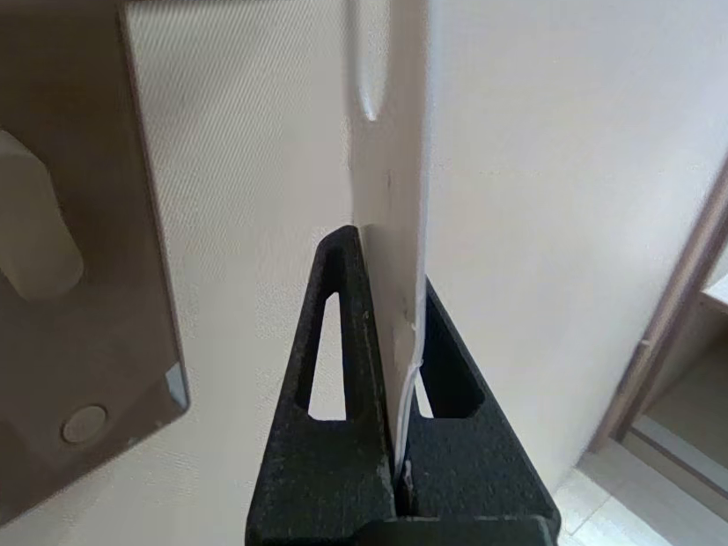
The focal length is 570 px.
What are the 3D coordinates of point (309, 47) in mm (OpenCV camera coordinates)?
(-22, -89, 225)

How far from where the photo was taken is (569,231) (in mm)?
532

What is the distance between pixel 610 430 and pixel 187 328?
3.816ft

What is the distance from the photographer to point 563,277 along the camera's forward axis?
0.578 m

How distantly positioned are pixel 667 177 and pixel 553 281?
0.245 m

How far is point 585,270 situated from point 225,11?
519 millimetres

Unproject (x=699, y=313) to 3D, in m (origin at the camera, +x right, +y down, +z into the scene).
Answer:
(0.605, 0.074, 1.089)

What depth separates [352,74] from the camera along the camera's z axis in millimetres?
249

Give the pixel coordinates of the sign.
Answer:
(395, 208)

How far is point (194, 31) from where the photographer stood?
0.187 m

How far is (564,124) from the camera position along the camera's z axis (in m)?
0.428

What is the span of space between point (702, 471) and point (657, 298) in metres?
0.439

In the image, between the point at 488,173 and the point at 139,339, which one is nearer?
the point at 139,339

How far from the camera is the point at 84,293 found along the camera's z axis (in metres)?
0.170

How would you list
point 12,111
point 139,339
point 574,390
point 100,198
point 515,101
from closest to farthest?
point 12,111, point 100,198, point 139,339, point 515,101, point 574,390

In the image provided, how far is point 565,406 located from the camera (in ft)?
2.823

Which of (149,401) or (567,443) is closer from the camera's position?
(149,401)

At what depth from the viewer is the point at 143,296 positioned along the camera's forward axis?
0.622ft
